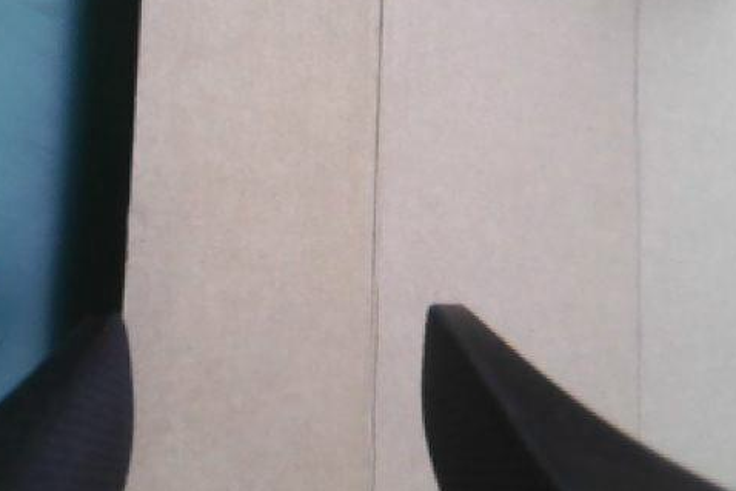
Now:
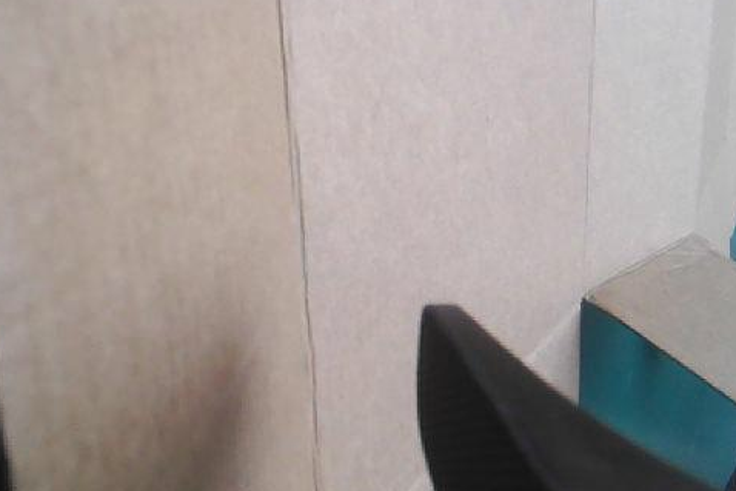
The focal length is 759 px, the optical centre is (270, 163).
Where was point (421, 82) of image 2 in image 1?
[474, 281]
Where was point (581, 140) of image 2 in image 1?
[629, 380]
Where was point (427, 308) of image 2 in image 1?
on the gripper
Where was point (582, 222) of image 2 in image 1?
hidden
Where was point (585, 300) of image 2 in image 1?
out of view
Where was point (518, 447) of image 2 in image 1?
on the gripper
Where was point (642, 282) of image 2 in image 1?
out of view
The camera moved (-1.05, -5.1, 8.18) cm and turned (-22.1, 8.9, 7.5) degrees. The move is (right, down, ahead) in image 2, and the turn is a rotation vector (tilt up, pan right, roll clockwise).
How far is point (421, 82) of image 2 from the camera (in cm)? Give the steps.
Match in image 1: (474, 281)
Lens distortion: small
With the camera's turn undone = (474, 281) rotated by (22.1, -8.9, -7.5) degrees = (348, -35)
Shift in y = -35 − 82 = -117 px
Pixels from centre = -35 − 163 = -198 px
Depth = (focal length × move down − pixels from centre × move ahead) / shift = (759 × (-5.1) − (-198) × 8.18) / (-117) = (-3870.9 − (-1619.64)) / (-117) = -2251.26 / (-117) = 19.2 cm
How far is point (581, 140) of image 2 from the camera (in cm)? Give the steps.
Match in image 1: (629, 380)
Lens distortion: small
With the camera's turn undone = (629, 380) rotated by (22.1, -8.9, -7.5) degrees = (491, 40)
Shift in y = 40 − 140 = -100 px
Pixels from centre = 40 − 163 = -123 px
Depth = (focal length × move down − pixels from centre × move ahead) / shift = (759 × (-5.1) − (-123) × 8.18) / (-100) = (-3870.9 − (-1006.14)) / (-100) = -2864.76 / (-100) = 28.6 cm
